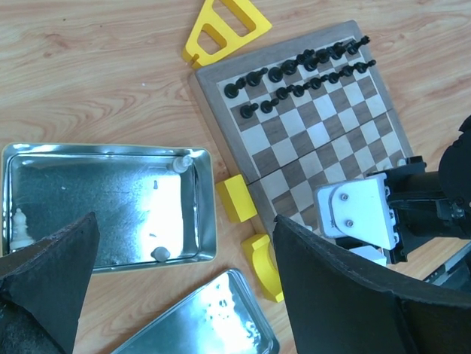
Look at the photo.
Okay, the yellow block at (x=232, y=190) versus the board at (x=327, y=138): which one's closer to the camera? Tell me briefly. The yellow block, I think.
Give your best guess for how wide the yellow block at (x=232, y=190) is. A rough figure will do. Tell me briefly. About 0.03 meters, judging by the image.
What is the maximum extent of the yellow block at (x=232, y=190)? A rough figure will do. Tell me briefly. Around 0.05 meters, longest side.
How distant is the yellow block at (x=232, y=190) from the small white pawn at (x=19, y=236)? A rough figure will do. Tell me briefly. roughly 0.22 meters
